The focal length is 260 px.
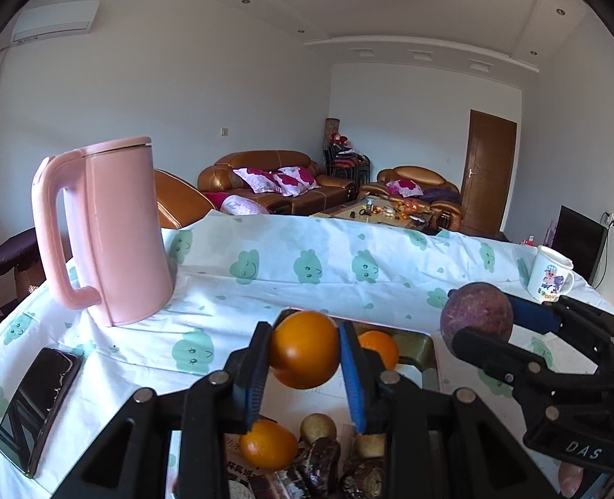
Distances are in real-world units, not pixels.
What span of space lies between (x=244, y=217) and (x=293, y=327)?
350 mm

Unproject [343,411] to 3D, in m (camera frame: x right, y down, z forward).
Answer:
(0.031, 0.134, 0.181)

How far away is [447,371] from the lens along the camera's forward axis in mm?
220

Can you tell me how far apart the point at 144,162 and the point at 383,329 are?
312 mm

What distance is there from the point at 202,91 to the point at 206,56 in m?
0.438

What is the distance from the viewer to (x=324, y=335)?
10.5cm

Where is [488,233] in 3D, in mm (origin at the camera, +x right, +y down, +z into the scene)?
(3186, -329, 3660)

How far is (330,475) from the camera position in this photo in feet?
0.345

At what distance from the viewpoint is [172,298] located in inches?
12.14

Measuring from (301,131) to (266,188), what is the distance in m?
1.973

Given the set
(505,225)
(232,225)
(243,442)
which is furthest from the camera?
(505,225)

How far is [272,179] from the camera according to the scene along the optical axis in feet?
8.610

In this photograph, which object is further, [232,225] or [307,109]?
[307,109]

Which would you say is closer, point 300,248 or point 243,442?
point 243,442

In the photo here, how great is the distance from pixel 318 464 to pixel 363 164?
14.469 ft

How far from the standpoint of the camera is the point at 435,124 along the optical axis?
3.589 metres

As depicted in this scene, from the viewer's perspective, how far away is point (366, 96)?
3.995 meters

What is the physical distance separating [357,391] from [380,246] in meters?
0.371

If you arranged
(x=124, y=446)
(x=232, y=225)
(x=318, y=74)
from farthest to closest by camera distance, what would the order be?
1. (x=318, y=74)
2. (x=232, y=225)
3. (x=124, y=446)

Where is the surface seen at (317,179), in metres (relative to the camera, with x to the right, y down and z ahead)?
(0.157, -1.009, 3.602)

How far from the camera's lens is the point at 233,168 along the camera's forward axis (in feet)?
8.304

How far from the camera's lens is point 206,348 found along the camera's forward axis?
230 mm

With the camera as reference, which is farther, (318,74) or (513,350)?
(318,74)
